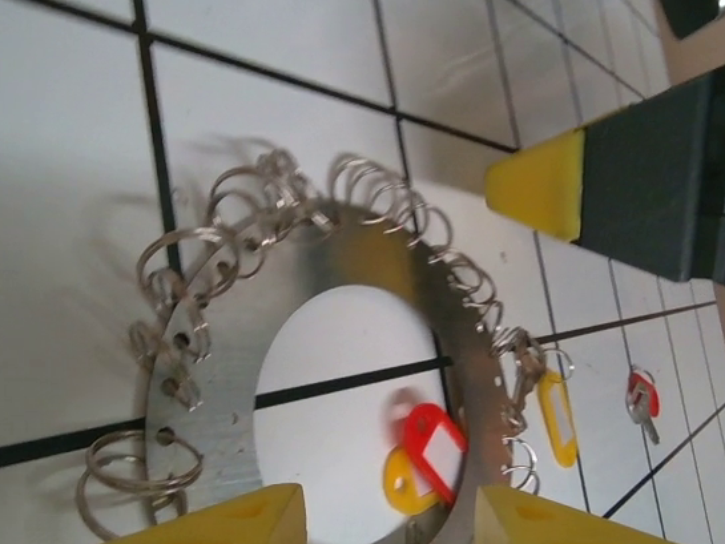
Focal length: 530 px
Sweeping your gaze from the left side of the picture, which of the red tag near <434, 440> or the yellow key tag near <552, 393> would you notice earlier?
the red tag
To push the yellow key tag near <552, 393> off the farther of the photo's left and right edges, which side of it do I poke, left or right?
right
